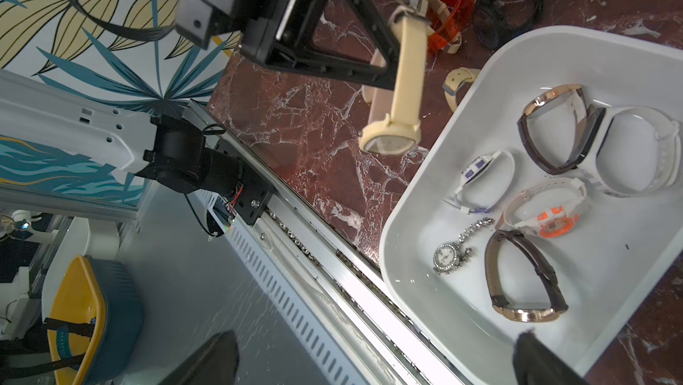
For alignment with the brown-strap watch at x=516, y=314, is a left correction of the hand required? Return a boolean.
false
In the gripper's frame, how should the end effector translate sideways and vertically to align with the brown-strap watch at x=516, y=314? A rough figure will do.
right 11 cm and down 9 cm
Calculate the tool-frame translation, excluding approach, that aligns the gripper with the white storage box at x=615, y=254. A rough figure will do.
right 19 cm and down 6 cm
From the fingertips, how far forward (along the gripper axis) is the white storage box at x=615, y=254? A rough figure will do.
about 11 cm
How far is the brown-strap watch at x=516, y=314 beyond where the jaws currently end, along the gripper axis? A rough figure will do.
about 9 cm
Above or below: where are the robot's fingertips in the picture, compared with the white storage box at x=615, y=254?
below
